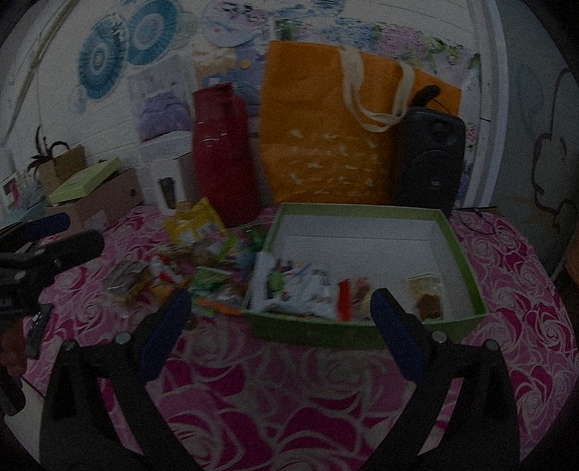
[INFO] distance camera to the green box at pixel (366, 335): 7.7 inches.
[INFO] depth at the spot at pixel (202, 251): 12.9 inches.
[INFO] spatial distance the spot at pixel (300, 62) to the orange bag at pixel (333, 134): 5.8 inches.
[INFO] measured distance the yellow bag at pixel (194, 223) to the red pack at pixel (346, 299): 11.3 inches.
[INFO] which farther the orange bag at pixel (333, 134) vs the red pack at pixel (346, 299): The orange bag.
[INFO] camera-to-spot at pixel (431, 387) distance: 1.7 inches.
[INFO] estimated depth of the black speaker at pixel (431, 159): 11.2 inches.
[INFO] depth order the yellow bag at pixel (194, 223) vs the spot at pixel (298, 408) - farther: The yellow bag at pixel (194, 223).
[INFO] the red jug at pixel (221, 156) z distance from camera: 15.8 inches.
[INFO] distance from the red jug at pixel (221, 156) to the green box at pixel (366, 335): 14.8 inches.
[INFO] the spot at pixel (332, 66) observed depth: 11.7 inches.
